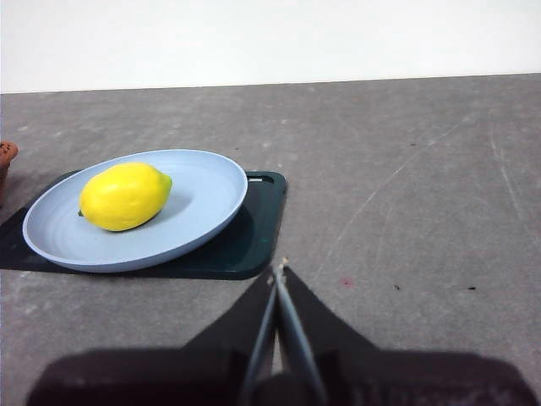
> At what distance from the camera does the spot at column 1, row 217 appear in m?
0.401 m.
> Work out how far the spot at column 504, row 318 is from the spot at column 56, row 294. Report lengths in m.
0.328 m.
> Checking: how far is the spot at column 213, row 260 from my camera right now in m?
0.314 m.
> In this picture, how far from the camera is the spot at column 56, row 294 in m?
0.302 m.
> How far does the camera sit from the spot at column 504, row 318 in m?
0.254 m.
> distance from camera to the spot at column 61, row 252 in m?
0.323 m.
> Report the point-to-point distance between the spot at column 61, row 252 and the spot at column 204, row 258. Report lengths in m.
0.122 m.
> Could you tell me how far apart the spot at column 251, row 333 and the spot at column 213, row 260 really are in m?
0.235 m.
